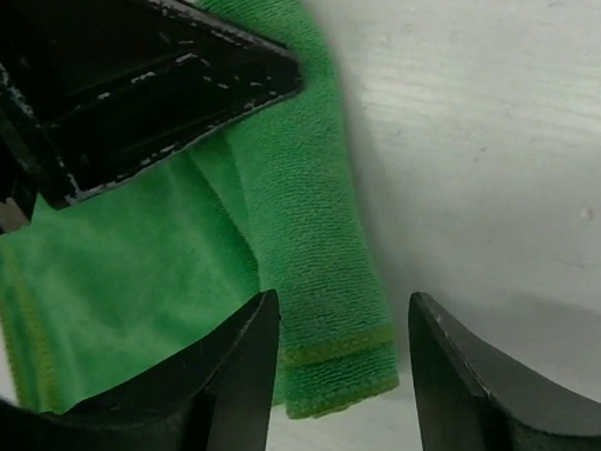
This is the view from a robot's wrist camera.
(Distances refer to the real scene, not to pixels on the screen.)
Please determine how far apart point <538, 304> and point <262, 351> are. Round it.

approximately 10 centimeters

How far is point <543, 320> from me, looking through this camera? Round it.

approximately 17 centimeters

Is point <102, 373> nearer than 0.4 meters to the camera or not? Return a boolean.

true

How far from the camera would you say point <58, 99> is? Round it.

approximately 15 centimeters

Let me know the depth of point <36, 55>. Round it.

approximately 15 centimeters

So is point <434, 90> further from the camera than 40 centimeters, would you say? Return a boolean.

false

